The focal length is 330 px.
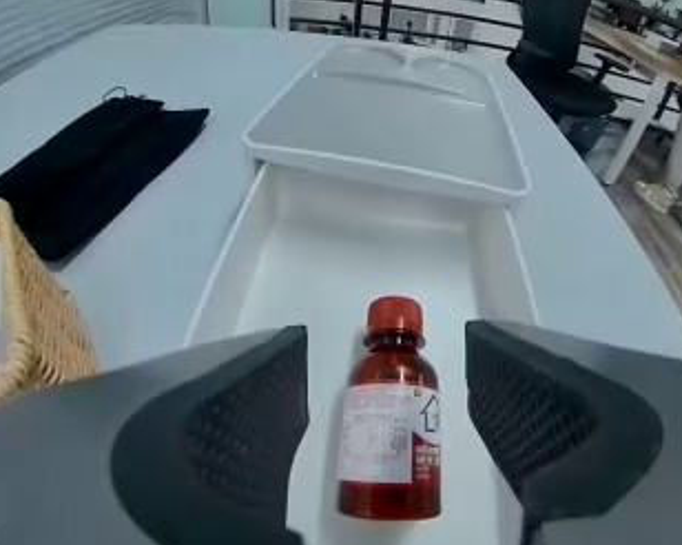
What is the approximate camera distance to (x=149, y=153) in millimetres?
311

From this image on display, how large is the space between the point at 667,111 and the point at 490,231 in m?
3.596

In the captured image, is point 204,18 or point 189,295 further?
point 204,18

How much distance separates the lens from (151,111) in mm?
350

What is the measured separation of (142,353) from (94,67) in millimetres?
566

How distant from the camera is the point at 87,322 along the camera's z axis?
213mm

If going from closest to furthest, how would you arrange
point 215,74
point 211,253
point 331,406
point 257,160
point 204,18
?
point 331,406 → point 257,160 → point 211,253 → point 215,74 → point 204,18

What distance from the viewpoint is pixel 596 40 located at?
1.369 m

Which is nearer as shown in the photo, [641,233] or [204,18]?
[204,18]

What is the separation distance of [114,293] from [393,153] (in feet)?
0.719

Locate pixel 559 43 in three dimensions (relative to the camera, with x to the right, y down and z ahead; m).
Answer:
(1.191, -1.175, 1.288)

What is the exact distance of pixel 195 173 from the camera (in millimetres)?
304

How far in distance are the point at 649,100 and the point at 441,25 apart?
5.385 feet

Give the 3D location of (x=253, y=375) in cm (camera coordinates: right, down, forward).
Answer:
(-2.0, 2.4, 7.9)

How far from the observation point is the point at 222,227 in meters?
0.268

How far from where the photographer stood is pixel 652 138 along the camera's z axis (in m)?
1.931

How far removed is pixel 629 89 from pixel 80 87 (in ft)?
11.763

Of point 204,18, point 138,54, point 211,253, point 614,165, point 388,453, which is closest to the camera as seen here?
point 388,453

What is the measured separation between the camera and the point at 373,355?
16.7 cm

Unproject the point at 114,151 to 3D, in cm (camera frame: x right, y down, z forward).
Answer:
(-24.4, -11.1, 30.9)

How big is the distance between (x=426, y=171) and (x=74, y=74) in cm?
63.8

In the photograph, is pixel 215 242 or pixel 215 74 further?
pixel 215 74

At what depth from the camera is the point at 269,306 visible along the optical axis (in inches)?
8.52
